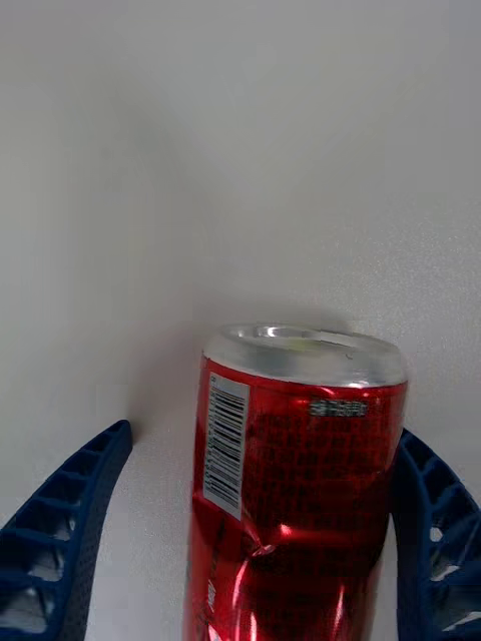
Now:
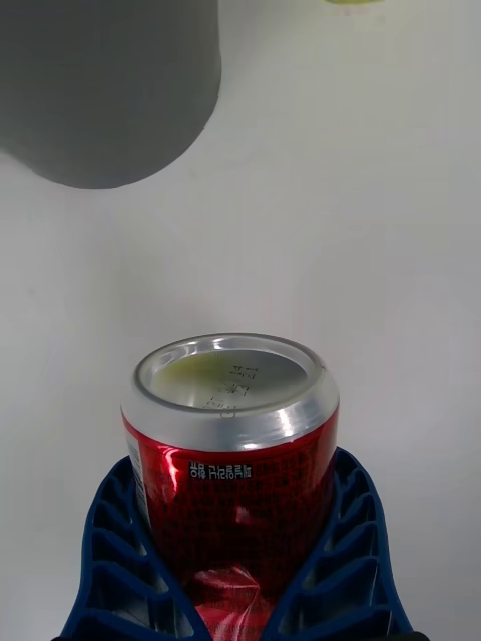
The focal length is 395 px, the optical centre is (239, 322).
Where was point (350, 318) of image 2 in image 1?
[389, 141]
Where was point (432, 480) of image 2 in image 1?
out of view
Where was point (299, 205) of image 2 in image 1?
out of view
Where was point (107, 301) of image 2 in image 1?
out of view
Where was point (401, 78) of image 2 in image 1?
out of view
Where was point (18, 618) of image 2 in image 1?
out of view
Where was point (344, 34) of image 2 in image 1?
out of view
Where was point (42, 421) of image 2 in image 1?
out of view
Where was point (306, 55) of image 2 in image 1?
out of view
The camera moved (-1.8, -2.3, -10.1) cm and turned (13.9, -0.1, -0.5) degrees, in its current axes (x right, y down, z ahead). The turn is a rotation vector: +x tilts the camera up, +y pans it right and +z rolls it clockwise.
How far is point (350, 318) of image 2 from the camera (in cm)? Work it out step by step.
Match in image 1: (389, 141)
Lens distortion: small
Without the rotation = (389, 141) rotated by (-13.9, 0.1, 0.5) degrees = (380, 248)
Disparity in y = 248 - 318 = -70 px
Pixels from centre = 248 - 322 = -74 px
Depth = (focal length · move down - pixels from centre · move ahead) / disparity = (395 · (-2.3) - (-74) · (-10.1)) / (-70) = (-908.5 - 747.4) / (-70) = -1655.9 / (-70) = 23.7 cm
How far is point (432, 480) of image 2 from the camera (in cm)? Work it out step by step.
Match in image 1: out of view, so can't triangulate
Estimated depth ≈ 21.2 cm
